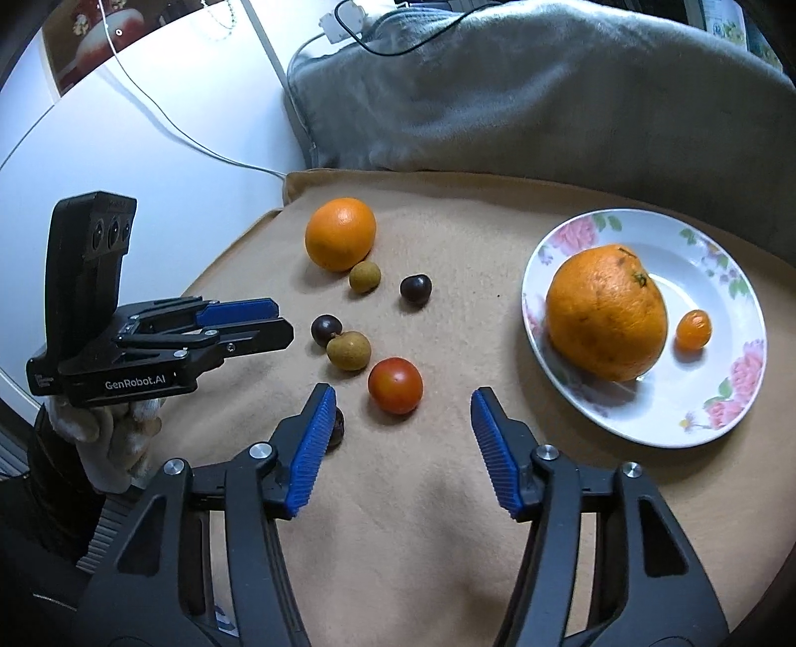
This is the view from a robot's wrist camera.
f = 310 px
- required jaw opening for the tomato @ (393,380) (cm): 3.1
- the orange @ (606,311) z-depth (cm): 10.6
